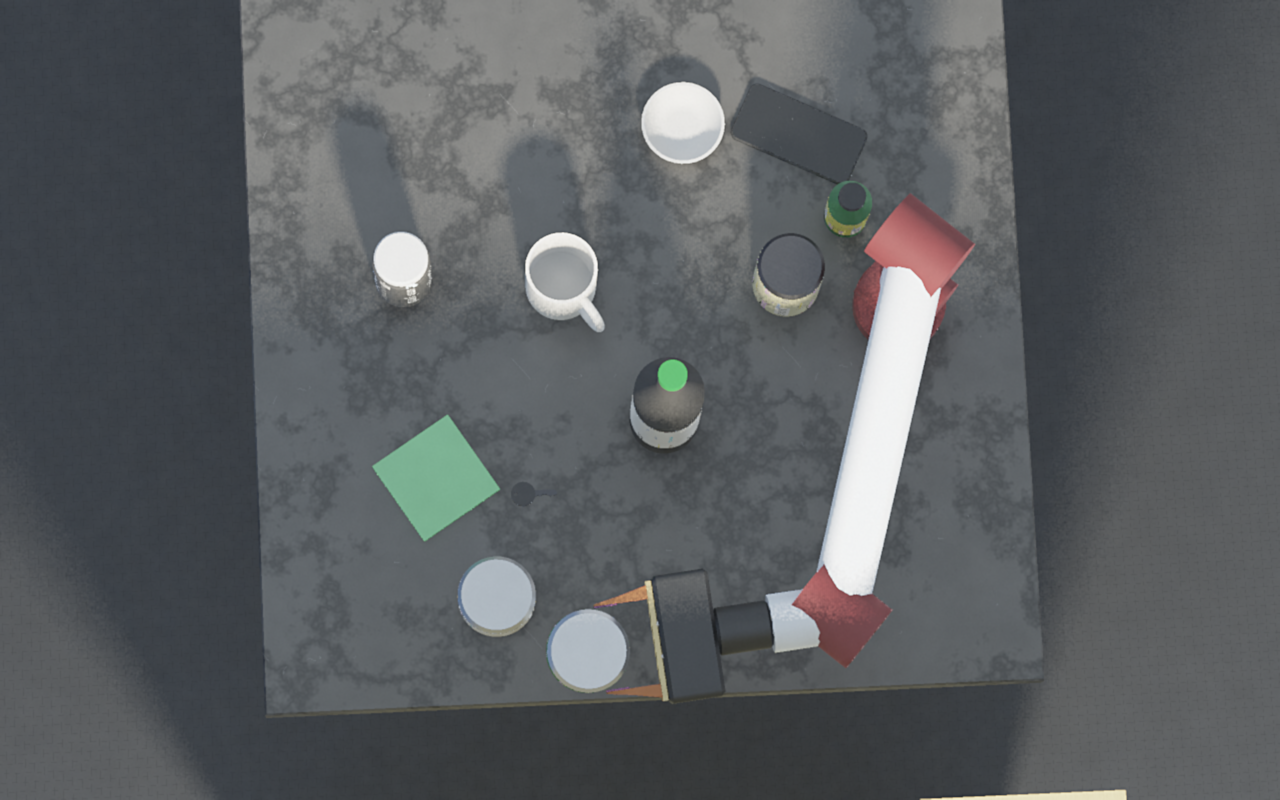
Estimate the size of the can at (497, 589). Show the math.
Actual size: about 8.6 cm
Edge pixels: (497, 557), (497, 636)
Apparent size = 636 - 557 = 79 px
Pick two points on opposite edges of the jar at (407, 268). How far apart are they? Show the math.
Actual size: about 6.0 cm
Edge pixels: (374, 272), (430, 266)
Apparent size = sqrt((430 - 374)^2 + (272 - 266)^2) = 56 px
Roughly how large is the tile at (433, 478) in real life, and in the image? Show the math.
Actual size: about 10.1 cm
Edge pixels: (398, 504), (473, 451)
Apparent size = sqrt((473 - 398)^2 + (504 - 451)^2) = 92 px
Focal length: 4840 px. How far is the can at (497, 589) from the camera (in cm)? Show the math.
Distance from the camera = focal length * actual size / apparent size = 4840 * 8.6 / 79 = 526.9 cm
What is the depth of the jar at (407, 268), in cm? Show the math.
Distance from the camera = focal length * actual size / apparent size = 4840 * 6.0 / 56 = 518.6 cm
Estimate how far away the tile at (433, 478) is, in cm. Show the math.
Distance from the camera = focal length * actual size / apparent size = 4840 * 10.1 / 92 = 531.3 cm
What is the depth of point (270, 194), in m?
5.37
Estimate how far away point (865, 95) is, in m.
5.41
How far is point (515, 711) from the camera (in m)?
6.23
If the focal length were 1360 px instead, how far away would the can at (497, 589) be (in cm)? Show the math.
Distance from the camera = focal length * actual size / apparent size = 1360 * 8.6 / 79 = 148.1 cm
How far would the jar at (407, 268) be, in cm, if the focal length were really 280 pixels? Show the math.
Distance from the camera = focal length * actual size / apparent size = 280 * 6.0 / 56 = 30.0 cm
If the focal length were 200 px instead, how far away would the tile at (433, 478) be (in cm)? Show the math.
Distance from the camera = focal length * actual size / apparent size = 200 * 10.1 / 92 = 22.0 cm
